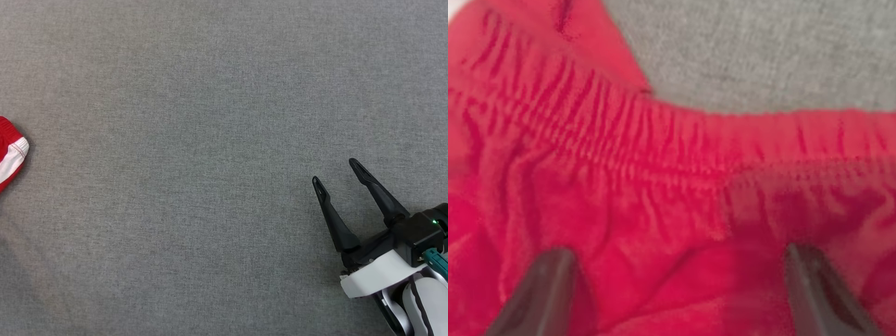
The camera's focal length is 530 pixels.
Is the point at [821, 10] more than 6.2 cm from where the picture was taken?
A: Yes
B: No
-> A: Yes
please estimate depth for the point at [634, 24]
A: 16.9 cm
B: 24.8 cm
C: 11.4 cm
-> C: 11.4 cm
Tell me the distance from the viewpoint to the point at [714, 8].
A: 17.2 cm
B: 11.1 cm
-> B: 11.1 cm
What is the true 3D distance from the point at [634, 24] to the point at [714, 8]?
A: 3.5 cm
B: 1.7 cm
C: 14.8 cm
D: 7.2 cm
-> B: 1.7 cm
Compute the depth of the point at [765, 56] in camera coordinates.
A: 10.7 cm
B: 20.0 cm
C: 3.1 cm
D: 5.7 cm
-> A: 10.7 cm
